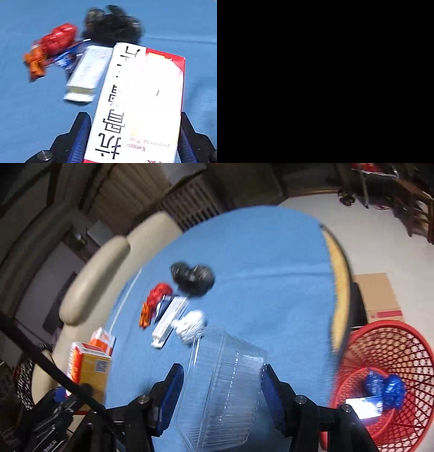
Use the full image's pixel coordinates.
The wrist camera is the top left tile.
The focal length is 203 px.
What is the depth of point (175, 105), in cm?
10.2
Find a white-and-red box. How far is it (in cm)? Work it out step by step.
Pixel: (140, 112)
Edges: (97, 106), (180, 126)
Span in the image = sqrt((180 - 97)^2 + (126 - 106)^2) = 85 px
Physical span: about 4.2 cm
Distance from the camera = focal length * physical span / span in the image = 203 * 4.2 / 85 = 10.0 cm
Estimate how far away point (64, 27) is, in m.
0.37
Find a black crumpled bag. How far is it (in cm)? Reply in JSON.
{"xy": [113, 25], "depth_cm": 36.8}
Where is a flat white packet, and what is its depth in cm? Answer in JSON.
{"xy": [87, 73], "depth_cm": 32.6}
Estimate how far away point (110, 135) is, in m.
0.09
